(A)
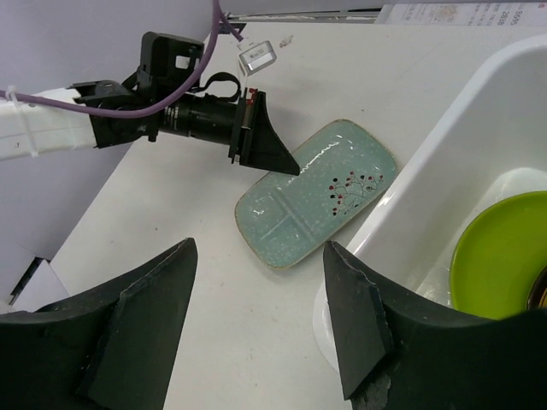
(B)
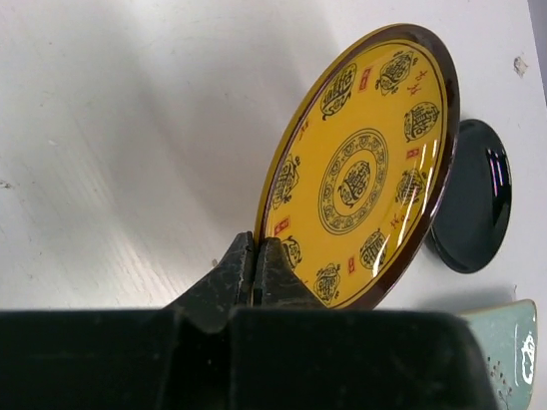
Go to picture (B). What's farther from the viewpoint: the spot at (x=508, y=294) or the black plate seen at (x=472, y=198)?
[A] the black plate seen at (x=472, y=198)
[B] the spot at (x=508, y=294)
[B] the spot at (x=508, y=294)
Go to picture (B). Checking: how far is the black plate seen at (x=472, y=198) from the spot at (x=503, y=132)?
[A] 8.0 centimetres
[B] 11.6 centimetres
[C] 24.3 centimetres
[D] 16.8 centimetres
[B] 11.6 centimetres
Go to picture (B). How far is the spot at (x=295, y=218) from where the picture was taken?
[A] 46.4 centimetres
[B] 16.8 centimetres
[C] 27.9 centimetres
[B] 16.8 centimetres
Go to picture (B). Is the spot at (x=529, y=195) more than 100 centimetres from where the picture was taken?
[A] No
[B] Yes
[A] No
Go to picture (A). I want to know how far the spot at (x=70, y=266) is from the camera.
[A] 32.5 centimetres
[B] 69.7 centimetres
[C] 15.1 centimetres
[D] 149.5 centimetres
[B] 69.7 centimetres
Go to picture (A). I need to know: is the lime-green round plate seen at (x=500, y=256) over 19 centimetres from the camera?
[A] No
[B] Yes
[B] Yes
